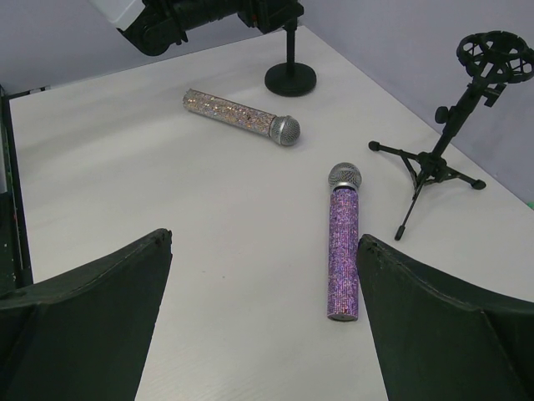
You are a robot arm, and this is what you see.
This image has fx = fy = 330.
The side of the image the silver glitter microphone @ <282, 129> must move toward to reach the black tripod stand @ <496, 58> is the right.
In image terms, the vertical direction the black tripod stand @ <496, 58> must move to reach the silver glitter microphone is down.
